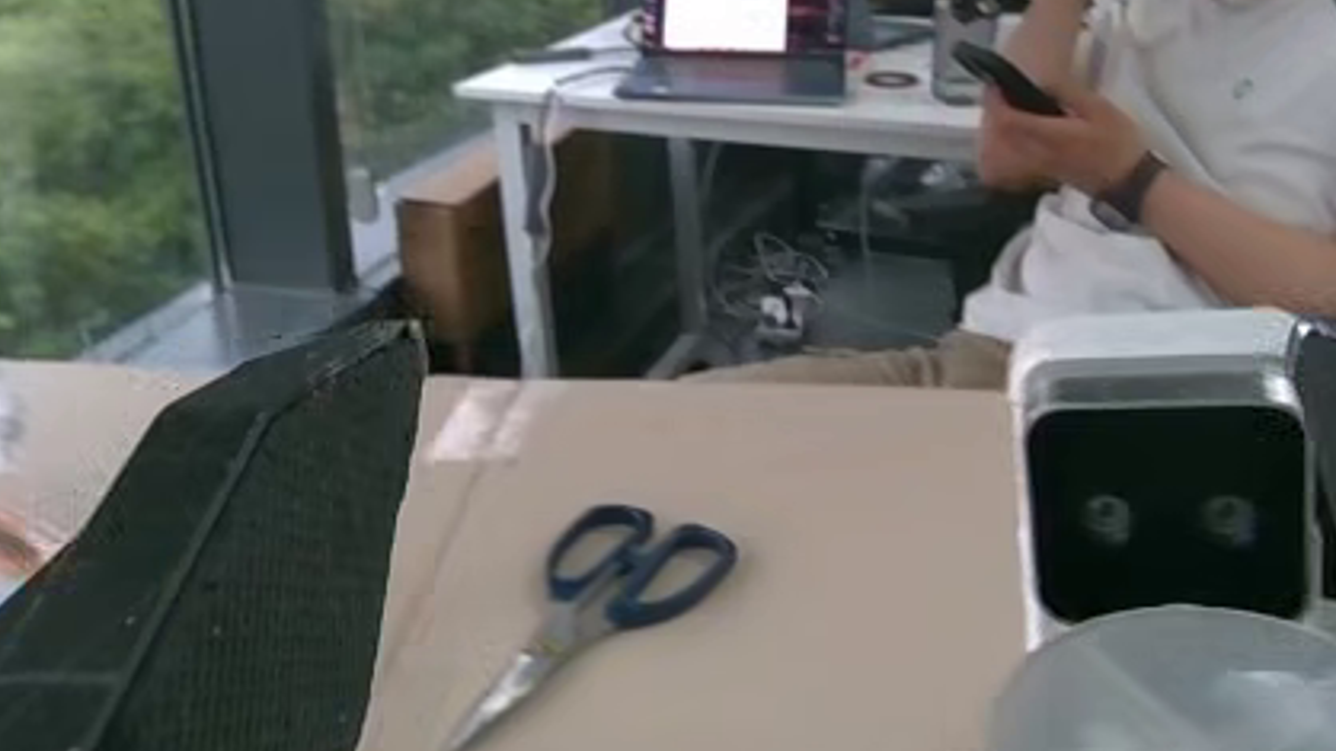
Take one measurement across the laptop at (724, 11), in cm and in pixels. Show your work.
Physical span ≈ 27.5 cm
Edge pixels: (647, 8), (848, 17)
Span in pixels = sqrt((848 - 647)^2 + (17 - 8)^2) = 201 px
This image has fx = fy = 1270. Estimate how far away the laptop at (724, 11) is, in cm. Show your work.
Distance = focal length * physical span / span in pixels = 1270 * 27.5 / 201 = 173.8 cm
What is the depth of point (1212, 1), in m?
1.137
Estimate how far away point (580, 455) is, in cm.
63.3
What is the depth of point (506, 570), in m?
0.547
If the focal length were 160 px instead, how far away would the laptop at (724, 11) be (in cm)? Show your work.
Distance = focal length * physical span / span in pixels = 160 * 27.5 / 201 = 21.9 cm
